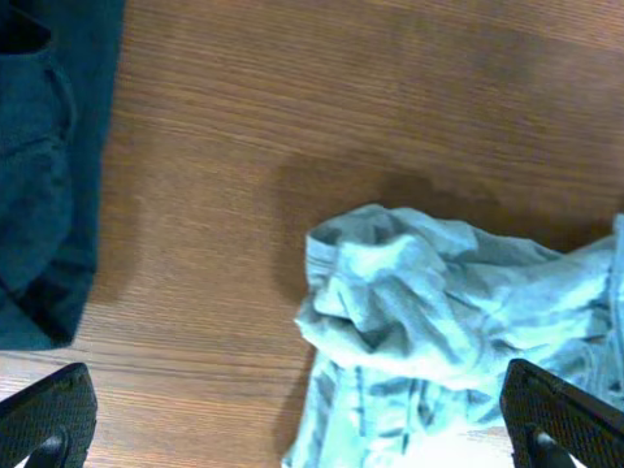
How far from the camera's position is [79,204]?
0.251m

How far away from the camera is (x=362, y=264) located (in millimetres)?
253

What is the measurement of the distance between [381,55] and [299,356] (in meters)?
0.211

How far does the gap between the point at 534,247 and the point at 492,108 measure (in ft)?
0.324

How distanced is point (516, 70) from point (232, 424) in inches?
12.34

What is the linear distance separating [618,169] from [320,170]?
0.214 meters

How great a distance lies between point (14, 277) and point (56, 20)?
0.495ft

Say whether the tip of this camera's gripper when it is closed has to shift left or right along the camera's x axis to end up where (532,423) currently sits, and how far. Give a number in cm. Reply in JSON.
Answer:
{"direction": "right", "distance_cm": 4.7}

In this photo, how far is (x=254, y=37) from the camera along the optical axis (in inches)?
10.58

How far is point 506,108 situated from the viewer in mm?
290

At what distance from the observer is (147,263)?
0.277 m

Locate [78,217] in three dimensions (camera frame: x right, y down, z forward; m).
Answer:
(-0.142, -0.010, 0.252)

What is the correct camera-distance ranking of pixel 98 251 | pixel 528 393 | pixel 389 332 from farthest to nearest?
1. pixel 98 251
2. pixel 389 332
3. pixel 528 393

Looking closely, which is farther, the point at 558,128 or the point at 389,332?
the point at 558,128

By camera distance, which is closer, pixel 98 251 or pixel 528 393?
pixel 528 393

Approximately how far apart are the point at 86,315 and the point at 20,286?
6.1 cm

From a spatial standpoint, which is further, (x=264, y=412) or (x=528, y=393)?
(x=264, y=412)

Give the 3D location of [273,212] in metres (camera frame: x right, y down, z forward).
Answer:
(-0.026, -0.014, 0.282)

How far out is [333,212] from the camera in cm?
28.6

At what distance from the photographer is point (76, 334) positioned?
276 mm

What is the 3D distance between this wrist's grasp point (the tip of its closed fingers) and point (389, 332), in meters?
0.166

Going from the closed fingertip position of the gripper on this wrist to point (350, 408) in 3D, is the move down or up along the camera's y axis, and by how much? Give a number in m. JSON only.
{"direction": "down", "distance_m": 0.082}

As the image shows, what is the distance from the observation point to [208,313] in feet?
0.933

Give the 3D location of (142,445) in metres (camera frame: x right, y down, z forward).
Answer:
(-0.119, 0.148, 0.289)

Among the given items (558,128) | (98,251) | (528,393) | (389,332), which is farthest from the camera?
(558,128)

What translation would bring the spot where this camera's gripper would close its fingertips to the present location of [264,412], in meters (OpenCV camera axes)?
(-0.030, 0.092, 0.201)

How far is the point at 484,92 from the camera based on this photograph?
288mm
